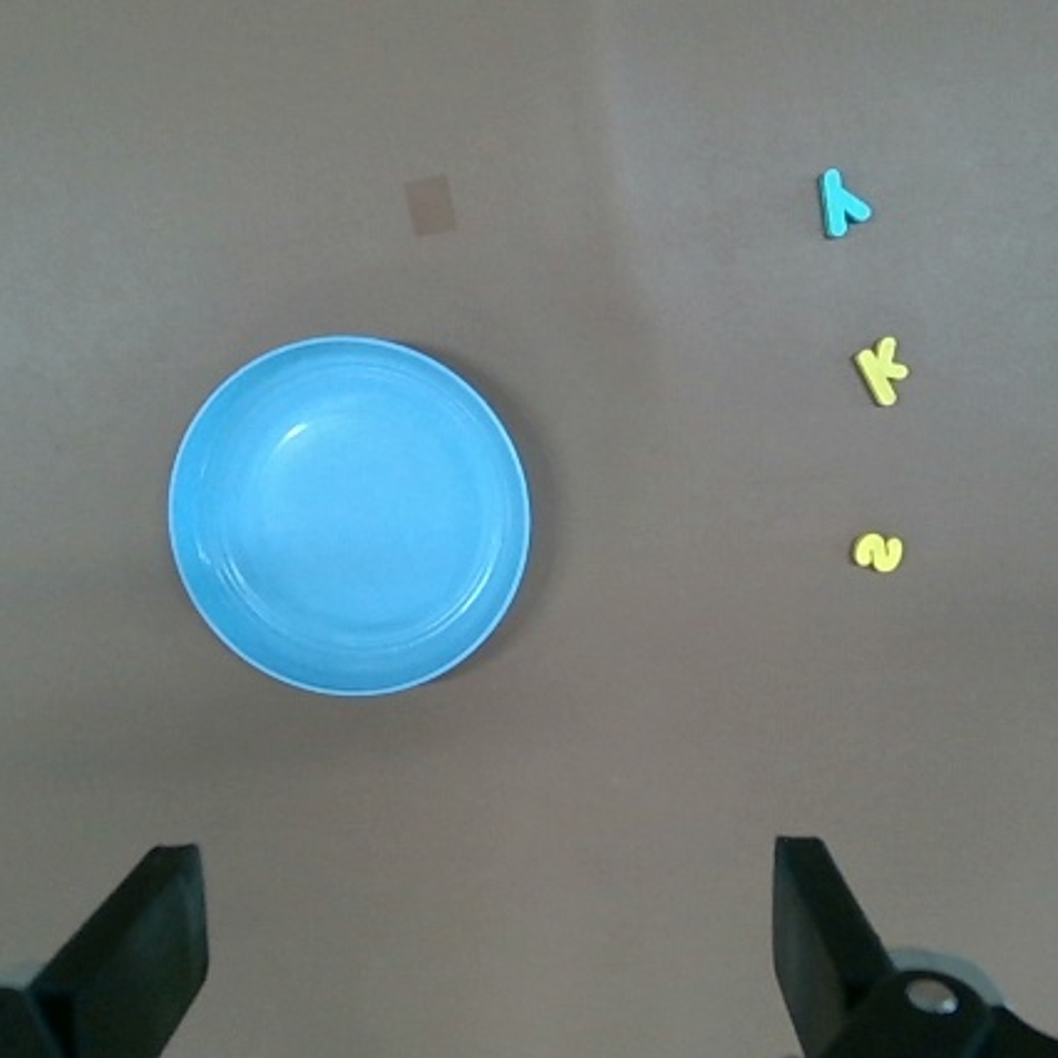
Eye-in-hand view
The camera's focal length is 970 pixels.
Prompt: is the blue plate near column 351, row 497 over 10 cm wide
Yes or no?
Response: Yes.

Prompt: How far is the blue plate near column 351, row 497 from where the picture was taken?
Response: 53.9 cm.

